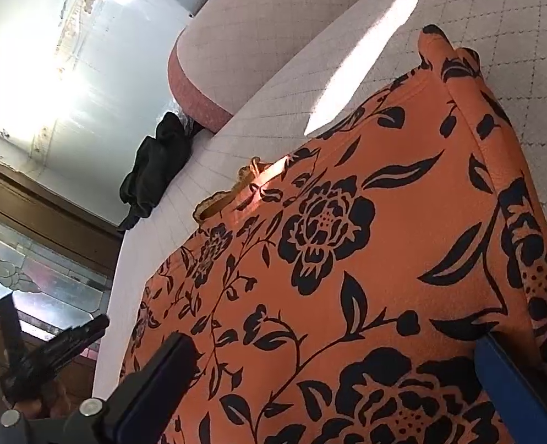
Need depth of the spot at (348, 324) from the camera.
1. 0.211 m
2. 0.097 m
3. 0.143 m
3
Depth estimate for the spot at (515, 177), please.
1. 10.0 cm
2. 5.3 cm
1
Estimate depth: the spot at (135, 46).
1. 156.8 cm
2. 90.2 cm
2
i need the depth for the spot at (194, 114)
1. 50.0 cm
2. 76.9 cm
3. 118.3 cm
2
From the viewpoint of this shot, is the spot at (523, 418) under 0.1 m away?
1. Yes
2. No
1
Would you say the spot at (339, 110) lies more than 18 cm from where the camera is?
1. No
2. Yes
2
